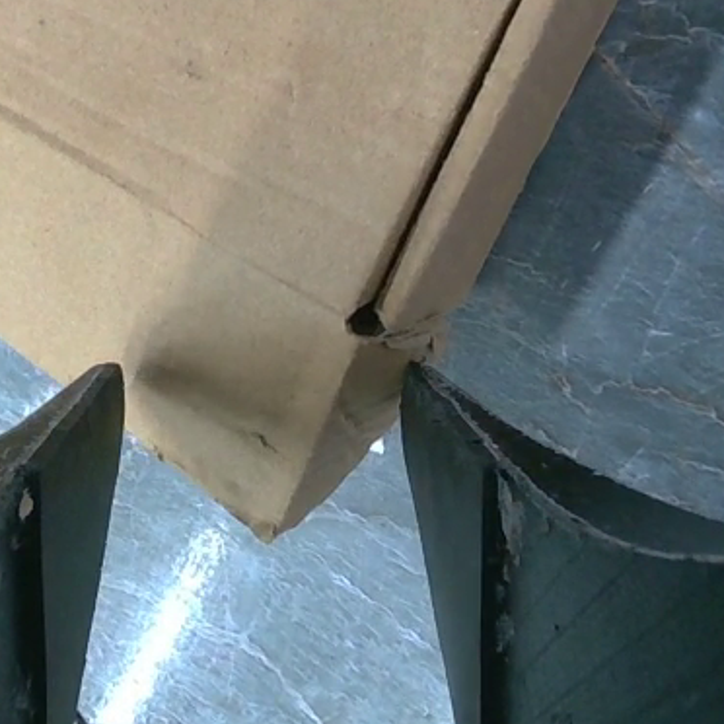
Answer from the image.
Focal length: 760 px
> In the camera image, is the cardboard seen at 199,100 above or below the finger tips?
In the camera image, the cardboard seen at 199,100 is above the finger tips.
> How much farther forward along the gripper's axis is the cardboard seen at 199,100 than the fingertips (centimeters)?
Estimated 3.5 cm.
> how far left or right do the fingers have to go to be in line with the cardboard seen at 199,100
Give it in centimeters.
That's 1.0 cm left.
